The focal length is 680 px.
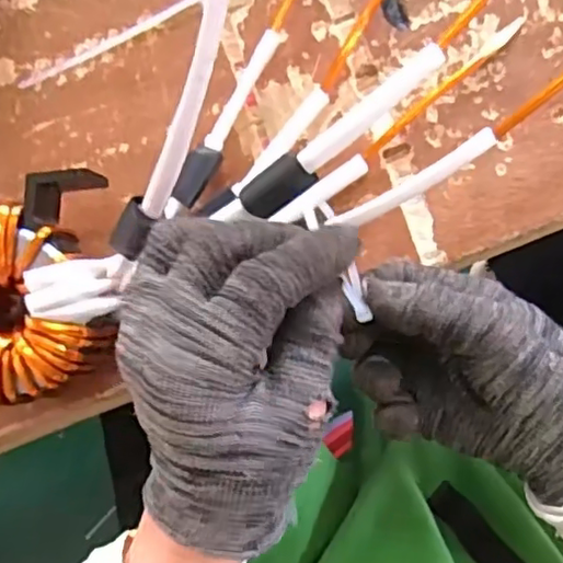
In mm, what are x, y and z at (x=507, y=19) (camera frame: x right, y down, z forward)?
(115, -129, 347)

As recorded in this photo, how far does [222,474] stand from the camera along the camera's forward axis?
24.0 centimetres

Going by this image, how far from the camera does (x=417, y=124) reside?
350mm

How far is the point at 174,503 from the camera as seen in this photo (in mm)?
255

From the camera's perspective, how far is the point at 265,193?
0.967 feet

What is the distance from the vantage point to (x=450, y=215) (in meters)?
0.341

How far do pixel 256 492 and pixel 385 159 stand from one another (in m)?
0.185

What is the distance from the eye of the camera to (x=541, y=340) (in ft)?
0.870

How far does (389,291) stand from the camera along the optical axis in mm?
281

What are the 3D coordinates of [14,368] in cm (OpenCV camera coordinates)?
(-12.3, 4.3, 33.5)

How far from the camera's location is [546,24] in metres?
0.343

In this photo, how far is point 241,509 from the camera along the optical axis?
9.71 inches

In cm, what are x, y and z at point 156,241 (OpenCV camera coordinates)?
(-4.5, -1.3, 26.6)
